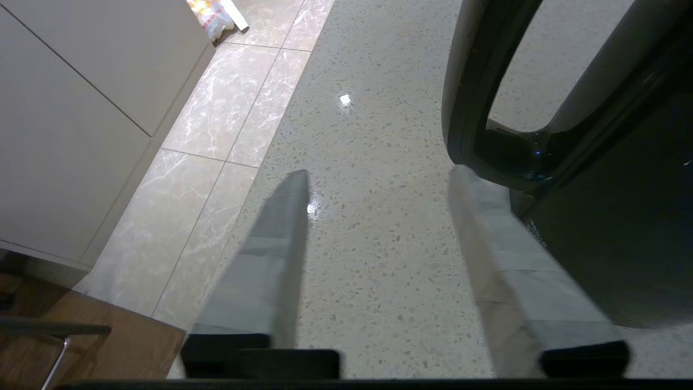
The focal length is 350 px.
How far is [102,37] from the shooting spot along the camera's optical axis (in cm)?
108.9

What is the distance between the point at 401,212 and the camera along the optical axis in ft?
0.903

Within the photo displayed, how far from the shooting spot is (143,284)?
3.996 ft

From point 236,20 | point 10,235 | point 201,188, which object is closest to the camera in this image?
point 10,235

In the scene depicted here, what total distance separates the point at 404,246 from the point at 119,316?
1278 millimetres

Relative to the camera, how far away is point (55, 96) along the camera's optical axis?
1.009m

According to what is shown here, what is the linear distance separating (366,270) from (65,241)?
1285mm

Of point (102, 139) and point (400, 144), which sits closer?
point (400, 144)

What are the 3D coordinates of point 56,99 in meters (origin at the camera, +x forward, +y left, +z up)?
(1.014, 0.846, 0.292)

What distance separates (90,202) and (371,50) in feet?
4.054

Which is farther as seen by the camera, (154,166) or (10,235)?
(154,166)

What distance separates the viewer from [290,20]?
163.0cm

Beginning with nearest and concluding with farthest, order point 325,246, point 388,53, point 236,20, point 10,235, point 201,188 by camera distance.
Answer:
point 325,246
point 388,53
point 10,235
point 201,188
point 236,20

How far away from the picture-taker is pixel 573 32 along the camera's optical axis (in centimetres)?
32.2

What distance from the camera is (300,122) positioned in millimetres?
328

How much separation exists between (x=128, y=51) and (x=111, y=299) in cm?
85.6

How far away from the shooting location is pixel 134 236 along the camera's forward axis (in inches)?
51.05

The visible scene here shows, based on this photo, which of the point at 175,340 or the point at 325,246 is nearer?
the point at 325,246

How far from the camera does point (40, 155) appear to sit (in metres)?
1.011

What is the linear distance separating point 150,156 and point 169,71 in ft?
1.121

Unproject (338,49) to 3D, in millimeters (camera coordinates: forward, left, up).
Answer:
(360, 9, 155)

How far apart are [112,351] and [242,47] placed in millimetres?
1314

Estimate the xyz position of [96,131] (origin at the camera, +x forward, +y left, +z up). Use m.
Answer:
(1.144, 0.822, 0.224)
